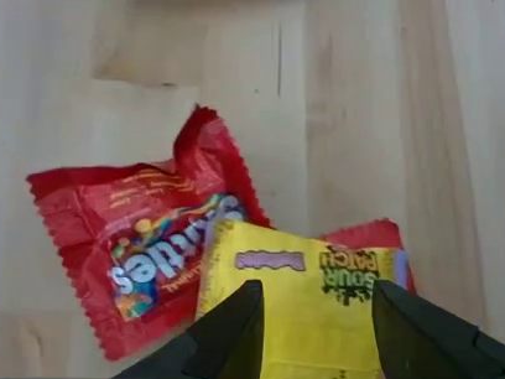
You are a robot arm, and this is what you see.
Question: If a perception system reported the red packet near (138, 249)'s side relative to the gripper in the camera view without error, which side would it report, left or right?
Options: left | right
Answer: left

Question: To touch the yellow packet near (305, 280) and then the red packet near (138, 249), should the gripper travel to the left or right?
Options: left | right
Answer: left

